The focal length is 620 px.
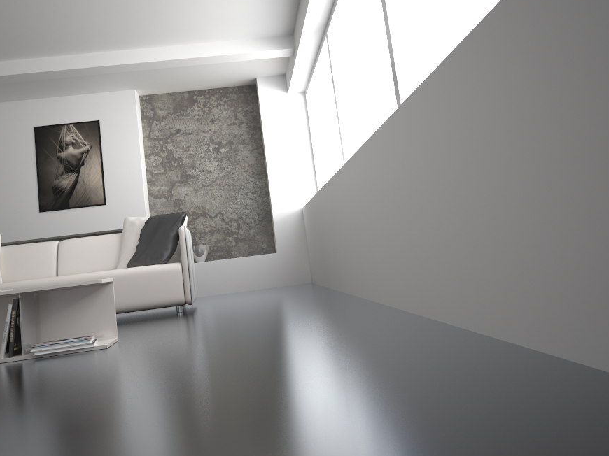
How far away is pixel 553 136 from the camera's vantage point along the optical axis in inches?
53.0

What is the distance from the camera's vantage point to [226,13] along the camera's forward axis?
5.27 m

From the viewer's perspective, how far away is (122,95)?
713 centimetres

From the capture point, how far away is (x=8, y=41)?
5.29m

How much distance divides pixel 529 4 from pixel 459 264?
951mm

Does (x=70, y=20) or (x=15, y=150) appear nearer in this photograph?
(x=70, y=20)

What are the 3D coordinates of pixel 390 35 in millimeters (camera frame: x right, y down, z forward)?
(467, -1046, 3274)

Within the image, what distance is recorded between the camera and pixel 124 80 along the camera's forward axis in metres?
6.78

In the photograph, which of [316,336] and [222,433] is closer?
[222,433]

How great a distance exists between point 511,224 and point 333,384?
620mm

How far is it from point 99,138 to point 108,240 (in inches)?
87.7

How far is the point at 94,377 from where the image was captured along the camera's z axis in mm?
2056

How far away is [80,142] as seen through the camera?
705 centimetres

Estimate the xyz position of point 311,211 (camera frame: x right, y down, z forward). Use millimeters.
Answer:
(74, -171, 6286)

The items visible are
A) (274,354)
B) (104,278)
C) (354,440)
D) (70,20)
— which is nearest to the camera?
(354,440)

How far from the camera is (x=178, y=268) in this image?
15.5 feet

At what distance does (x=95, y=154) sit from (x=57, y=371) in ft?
17.0

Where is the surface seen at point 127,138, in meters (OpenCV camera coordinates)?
(-2.08, -1.04, 7.11)

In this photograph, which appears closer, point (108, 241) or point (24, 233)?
point (108, 241)

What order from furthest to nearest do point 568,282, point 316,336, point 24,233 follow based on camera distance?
point 24,233, point 316,336, point 568,282

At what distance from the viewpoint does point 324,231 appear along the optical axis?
5474mm

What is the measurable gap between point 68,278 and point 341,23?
298 centimetres

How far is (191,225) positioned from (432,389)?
630 centimetres
